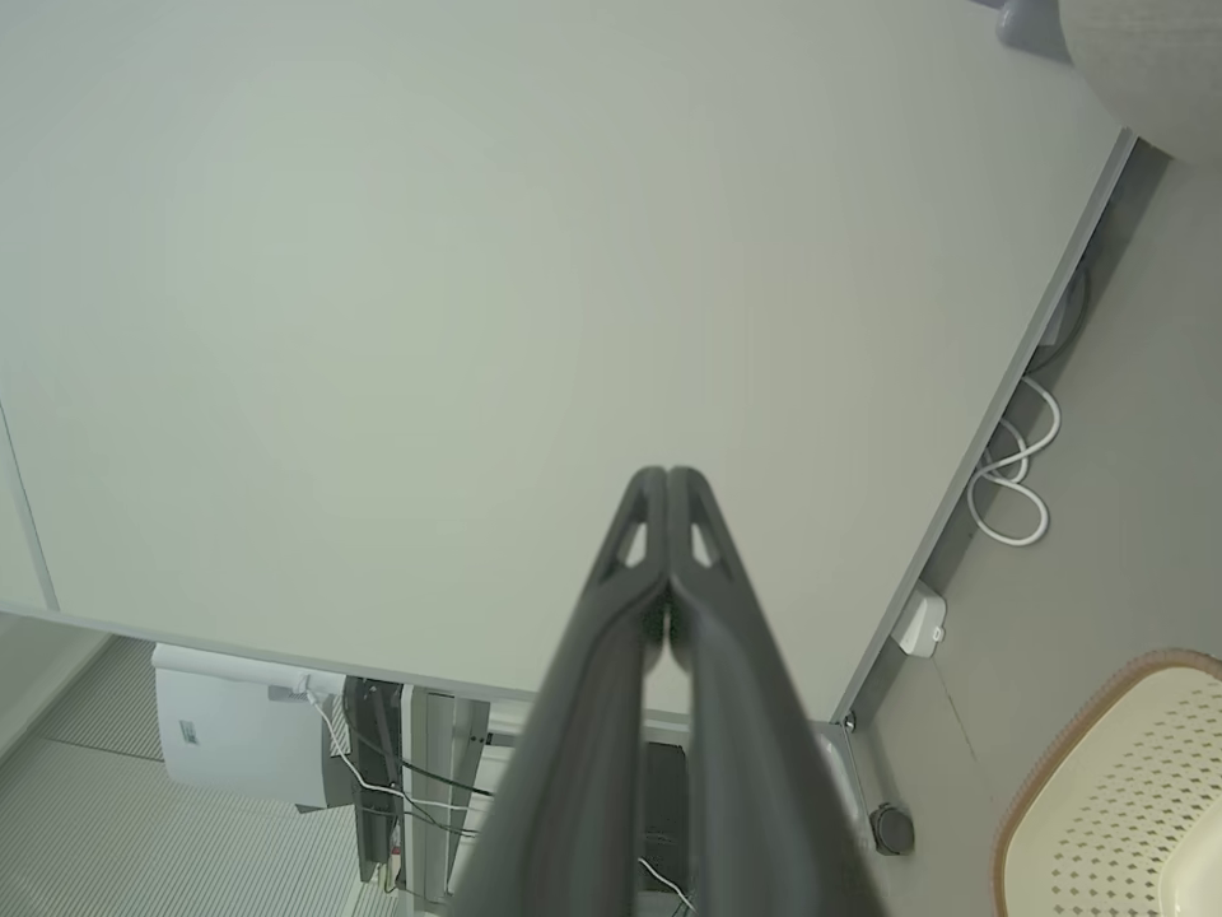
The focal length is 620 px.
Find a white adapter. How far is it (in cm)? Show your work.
Location: (918, 632)
Edges: (908, 654), (936, 594)
Apparent span = √((936 - 908)² + (654 - 594)²) = 66 px
Actual span ≈ 9.5 cm
Depth = focal length × actual span / apparent span = 620 × 9.5 / 66 = 89.2 cm
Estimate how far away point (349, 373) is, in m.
0.69
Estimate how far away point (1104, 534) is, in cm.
61.3
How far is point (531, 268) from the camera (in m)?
0.64
